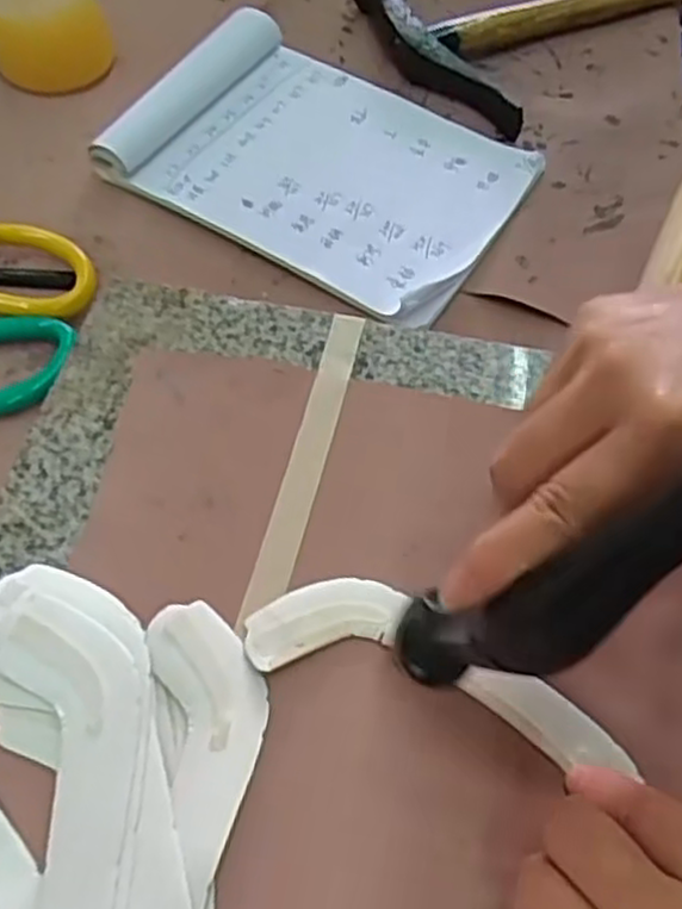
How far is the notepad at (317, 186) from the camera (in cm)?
45.5
